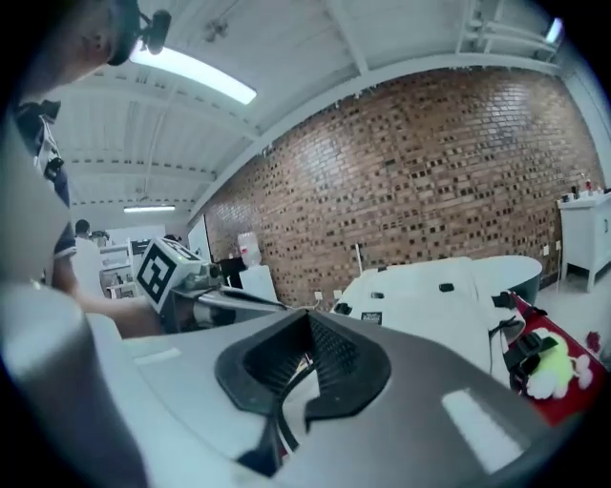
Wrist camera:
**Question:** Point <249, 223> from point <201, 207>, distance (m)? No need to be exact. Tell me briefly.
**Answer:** About 2.1 m.

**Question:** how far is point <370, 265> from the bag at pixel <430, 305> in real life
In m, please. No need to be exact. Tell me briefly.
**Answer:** approx 1.1 m

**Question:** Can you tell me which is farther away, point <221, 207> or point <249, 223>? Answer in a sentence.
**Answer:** It would be point <221, 207>.

